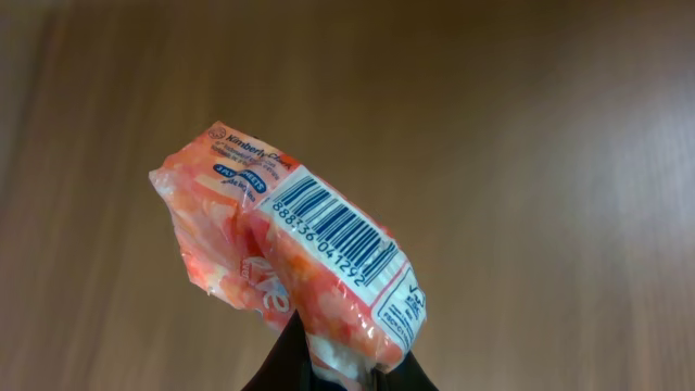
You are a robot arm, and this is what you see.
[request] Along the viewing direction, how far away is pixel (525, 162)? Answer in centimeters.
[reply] 24.7cm
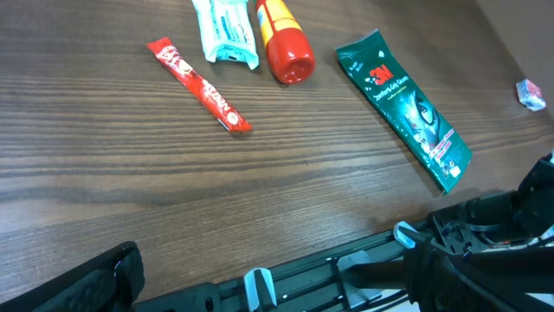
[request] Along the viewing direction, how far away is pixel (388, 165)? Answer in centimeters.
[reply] 42.2cm
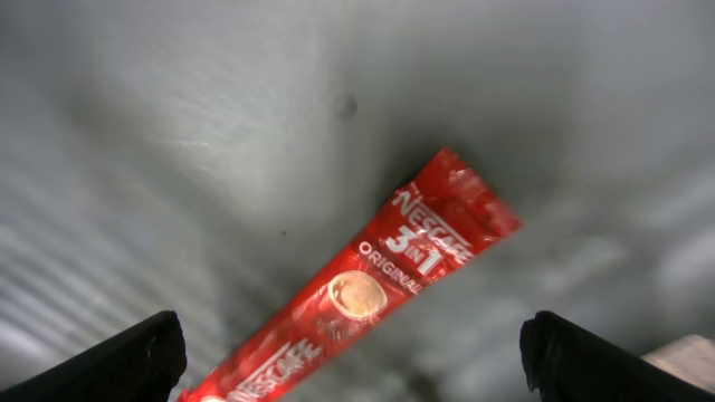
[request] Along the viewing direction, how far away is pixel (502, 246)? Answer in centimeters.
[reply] 11.0cm
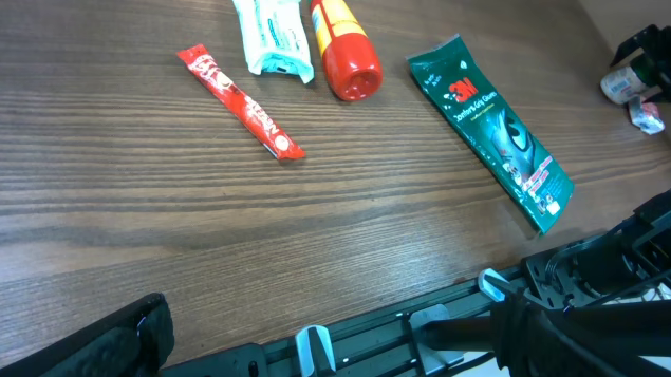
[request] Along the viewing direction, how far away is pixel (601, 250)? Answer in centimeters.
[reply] 37.4cm
